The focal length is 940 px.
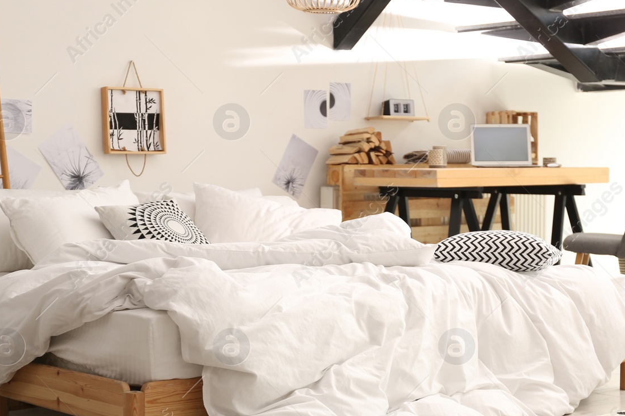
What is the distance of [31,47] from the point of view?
15.1 ft

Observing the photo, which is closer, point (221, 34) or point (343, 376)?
point (343, 376)

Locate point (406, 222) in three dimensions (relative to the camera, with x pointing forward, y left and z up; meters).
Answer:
(5.56, -0.56, -0.09)

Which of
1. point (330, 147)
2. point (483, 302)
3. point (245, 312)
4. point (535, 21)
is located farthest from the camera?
point (330, 147)

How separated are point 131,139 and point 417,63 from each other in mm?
2059

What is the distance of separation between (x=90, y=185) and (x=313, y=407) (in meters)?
2.63

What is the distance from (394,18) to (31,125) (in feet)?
8.06

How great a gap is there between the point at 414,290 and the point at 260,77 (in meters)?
2.71

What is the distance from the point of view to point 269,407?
8.35 ft

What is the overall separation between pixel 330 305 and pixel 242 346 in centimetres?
33

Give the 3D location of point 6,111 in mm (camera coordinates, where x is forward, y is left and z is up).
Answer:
(4524, 1447, 456)

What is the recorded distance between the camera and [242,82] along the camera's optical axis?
533 centimetres

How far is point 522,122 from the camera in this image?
633cm

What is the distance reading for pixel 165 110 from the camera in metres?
5.04

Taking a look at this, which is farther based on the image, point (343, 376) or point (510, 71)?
point (510, 71)

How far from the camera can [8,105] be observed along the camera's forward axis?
4532 mm

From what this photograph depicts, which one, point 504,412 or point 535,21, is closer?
point 504,412

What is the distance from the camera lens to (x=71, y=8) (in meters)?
4.71

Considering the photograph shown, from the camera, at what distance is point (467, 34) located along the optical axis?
6297mm

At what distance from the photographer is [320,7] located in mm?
4684

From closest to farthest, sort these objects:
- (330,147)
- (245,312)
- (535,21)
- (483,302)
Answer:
1. (245,312)
2. (483,302)
3. (535,21)
4. (330,147)

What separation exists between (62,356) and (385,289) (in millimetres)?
1004

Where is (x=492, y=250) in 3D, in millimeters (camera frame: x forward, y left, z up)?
(3402, -654, -154)
